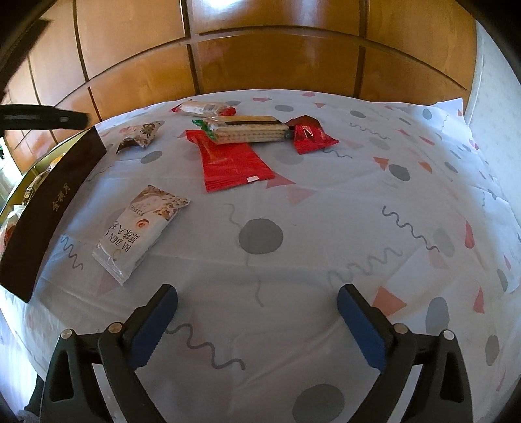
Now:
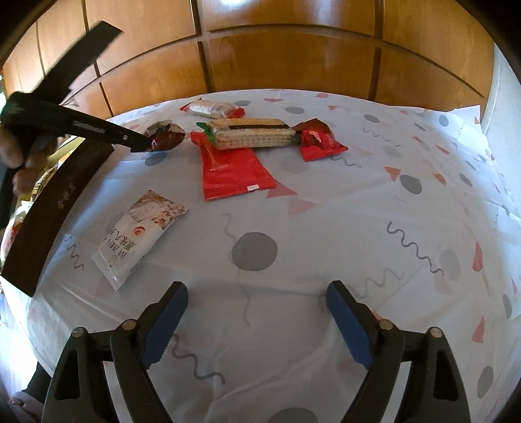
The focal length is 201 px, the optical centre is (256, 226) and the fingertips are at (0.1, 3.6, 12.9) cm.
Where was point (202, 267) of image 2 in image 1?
[210, 254]
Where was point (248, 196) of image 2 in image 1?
[248, 187]
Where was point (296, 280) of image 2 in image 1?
[303, 261]
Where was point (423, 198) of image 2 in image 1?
[412, 184]
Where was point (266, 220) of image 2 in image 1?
[268, 207]
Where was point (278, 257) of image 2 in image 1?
[284, 241]
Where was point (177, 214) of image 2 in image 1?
[181, 205]
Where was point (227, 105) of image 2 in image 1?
[219, 105]
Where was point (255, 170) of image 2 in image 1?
[253, 163]
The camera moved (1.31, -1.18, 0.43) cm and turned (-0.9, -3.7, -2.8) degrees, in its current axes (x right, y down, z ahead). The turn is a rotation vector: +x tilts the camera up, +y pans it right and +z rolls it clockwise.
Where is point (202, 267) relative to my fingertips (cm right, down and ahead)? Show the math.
Match in image 1: (210, 254)
Lens distortion: small
With the camera's turn undone = (210, 254) rotated by (0.9, 3.7, 2.8) degrees = (222, 249)
Parallax in x = 222 - 202 = 20 px
Pixels from centre = 222 - 256 = -34 px
Depth = (focal length * move right - pixels from centre * move ahead) / parallax = (201 * 1.31 - (-34) * 0.43) / 20 = (263.31 - (-14.62)) / 20 = 277.93 / 20 = 13.9 cm
Right of the camera: about -3.9 cm
Down from the camera: about 2.9 cm
Offset = (right, down, depth) - fingertips = (-3.9, 2.9, 13.9) - (0.1, 3.6, 12.9) = (-4.0, -0.7, 1.0) cm
Between the fingers? maybe
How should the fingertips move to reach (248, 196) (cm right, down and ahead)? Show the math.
Match in image 1: (248, 187)
Lens distortion: small
With the camera's turn undone = (248, 187) rotated by (0.9, 3.7, 2.8) degrees = (263, 184)
Parallax in x = 263 - 248 = 15 px
Pixels from centre = 263 - 256 = 7 px
Depth = (focal length * move right - pixels from centre * move ahead) / parallax = (201 * 1.31 - 7 * 0.43) / 15 = (263.31 - 3.01) / 15 = 260.3 / 15 = 17.4 cm
Right of the camera = (x - centre x) * depth / focal length = (248 - 256) * 17.4 / 201 = -0.7 cm
Down from the camera = (y - centre y) * depth / focal length = (196 - 226) * 17.4 / 201 = -2.6 cm
Offset = (right, down, depth) - fingertips = (-0.7, -2.6, 17.4) - (0.1, 3.6, 12.9) = (-0.8, -6.2, 4.5) cm
Between the fingers? no
